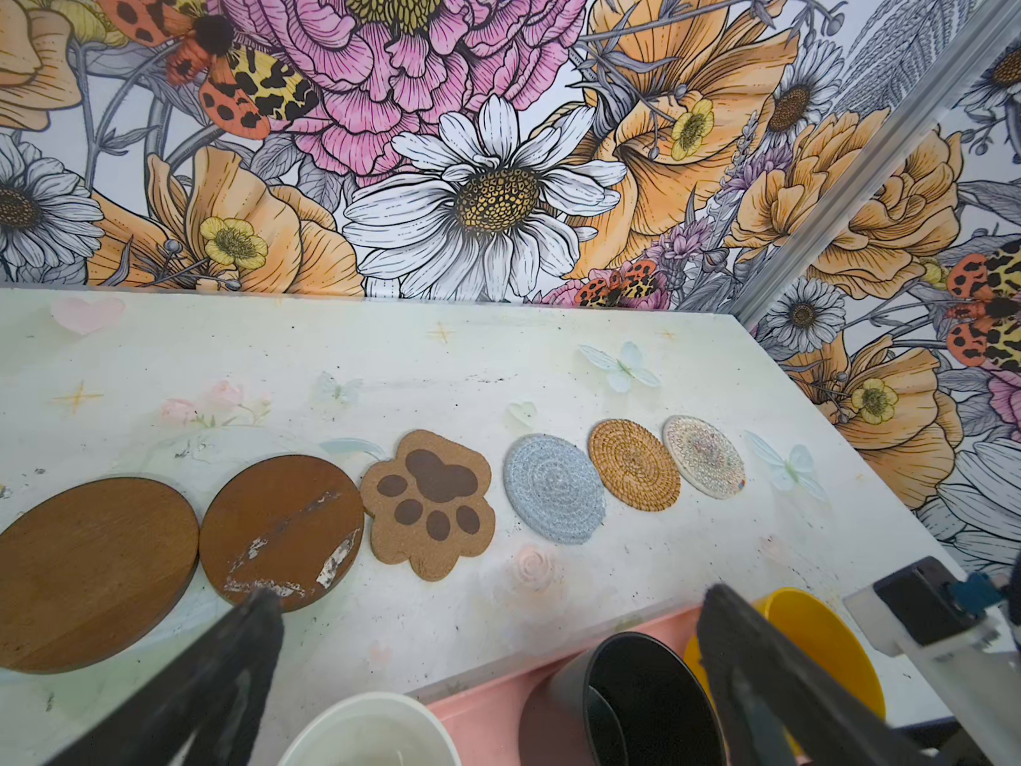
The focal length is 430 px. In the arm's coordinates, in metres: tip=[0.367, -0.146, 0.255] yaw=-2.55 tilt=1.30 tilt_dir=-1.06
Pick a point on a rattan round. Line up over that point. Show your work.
Rattan round: at (633, 473)
Where the gripper would land: (384, 754)
Gap right in the image ≈ 0.234 m
Gap up in the image ≈ 0.231 m
Image right, in the arm's axes = (cos(yaw), sin(yaw)) = (cos(-2.55), sin(-2.55)) = (-0.830, -0.558)
Image up, in the arm's axes = (-sin(yaw), cos(yaw)) = (0.558, -0.830)
Move = gap right * image right + gap up * image up = 0.234 * (-0.830, -0.558) + 0.231 * (0.558, -0.830) = (-0.065, -0.322) m
Goal = tip + move = (0.367, -0.146) + (-0.065, -0.322) = (0.302, -0.468) m
Length of the move = sqrt((-0.065)^2 + (-0.322)^2) = 0.328 m
Lined up to begin with (within 0.02 m)? 0.328 >= 0.02, so no
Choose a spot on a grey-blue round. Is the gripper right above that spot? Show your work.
Grey-blue round: at (551, 486)
Where the gripper would land: (384, 754)
Gap right in the image ≈ 0.133 m
Gap up in the image ≈ 0.198 m
Image right, in the arm's axes = (cos(yaw), sin(yaw)) = (cos(-2.55), sin(-2.55)) = (-0.830, -0.558)
Image up, in the arm's axes = (-sin(yaw), cos(yaw)) = (0.558, -0.830)
Move = gap right * image right + gap up * image up = 0.133 * (-0.830, -0.558) + 0.198 * (0.558, -0.830) = (0.000, -0.239) m
Goal = tip + move = (0.367, -0.146) + (0.000, -0.239) = (0.367, -0.385) m
Length of the move = sqrt(0.000^2 + (-0.239)^2) = 0.239 m
Lined up (within 0.02 m)? 0.239 >= 0.02, so no
